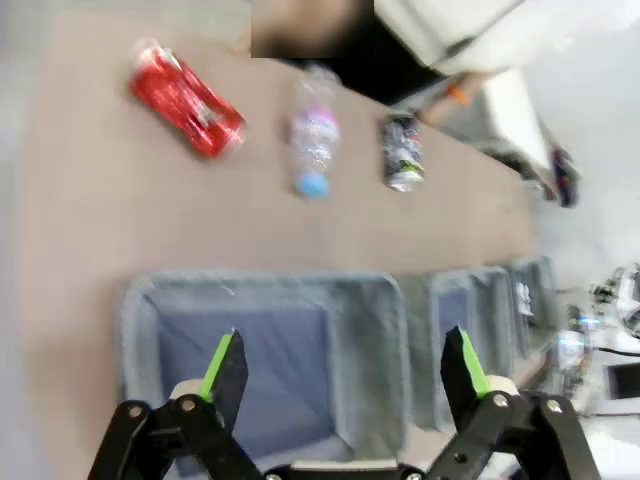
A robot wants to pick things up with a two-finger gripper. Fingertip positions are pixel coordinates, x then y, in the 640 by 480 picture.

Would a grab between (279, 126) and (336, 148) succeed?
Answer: Yes

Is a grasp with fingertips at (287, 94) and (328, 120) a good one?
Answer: Yes

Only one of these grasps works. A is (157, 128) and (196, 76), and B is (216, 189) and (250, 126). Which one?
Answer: A

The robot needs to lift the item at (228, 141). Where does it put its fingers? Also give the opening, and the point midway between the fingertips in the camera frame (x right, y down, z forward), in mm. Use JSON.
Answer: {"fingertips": [[157, 136], [207, 82]], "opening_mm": 88, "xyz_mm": [-140, -138, 325]}

